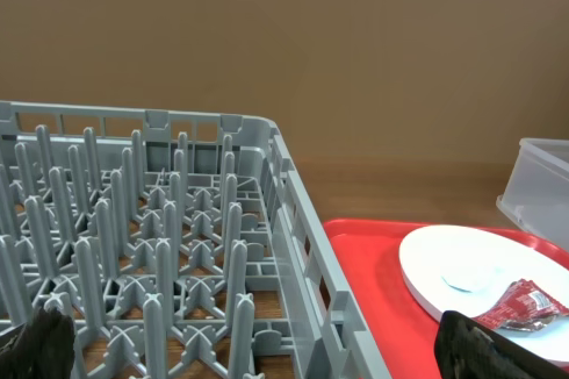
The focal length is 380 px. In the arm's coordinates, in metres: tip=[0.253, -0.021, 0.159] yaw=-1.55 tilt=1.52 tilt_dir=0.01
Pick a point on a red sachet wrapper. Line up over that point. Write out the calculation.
Red sachet wrapper: pixel (526, 308)
Where the gripper would land: below the image
Error right in the image ≈ 0.262 m
Error up in the image ≈ 0.179 m
Image right, in the arm's axes = (cos(yaw), sin(yaw)) = (cos(-1.55), sin(-1.55)) = (0.021, -1.000)
Image up, in the arm's axes = (-sin(yaw), cos(yaw)) = (1.000, 0.021)
Move = error right × image right + error up × image up = 0.262 × (0.021, -1.000) + 0.179 × (1.000, 0.021) = (0.185, -0.258) m
Target = tip + move = (0.253, -0.021) + (0.185, -0.258) = (0.438, -0.279) m
Length of the move = √(0.185² + (-0.258)²) = 0.317 m
Lined up before the move (within 0.02 m)? 0.317 ≥ 0.02, so no
